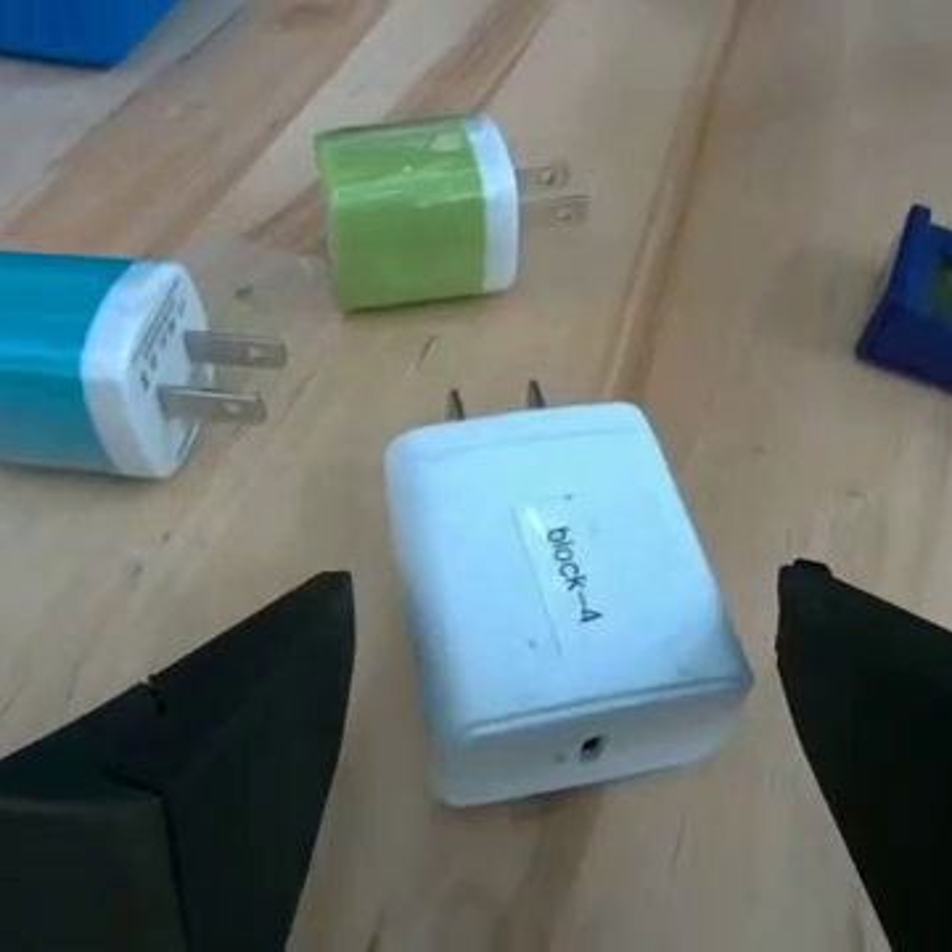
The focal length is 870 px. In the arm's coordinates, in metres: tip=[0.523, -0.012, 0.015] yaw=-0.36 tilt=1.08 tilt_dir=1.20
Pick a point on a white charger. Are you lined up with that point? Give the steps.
White charger: pixel (588, 678)
Spot straight below the gripper: (587, 617)
Offset right in the picture ≈ -0.002 m
Offset up in the picture ≈ -0.012 m
Picture right, in the arm's axes = (cos(yaw), sin(yaw)) = (cos(-0.36), sin(-0.36)) = (0.936, -0.352)
Picture up, in the arm's axes = (-sin(yaw), cos(yaw)) = (0.352, 0.936)
Move = offset right × picture right + offset up × picture up = -0.002 × (0.936, -0.352) + (-0.012) × (0.352, 0.936) = (-0.006, -0.011) m
New position = tip + move = (0.523, -0.012) + (-0.006, -0.011) = (0.517, -0.023) m
Length of the move = √((-0.006)² + (-0.011)²) = 0.013 m
Lined up (within 0.02 m)? 0.013 < 0.02, so yes
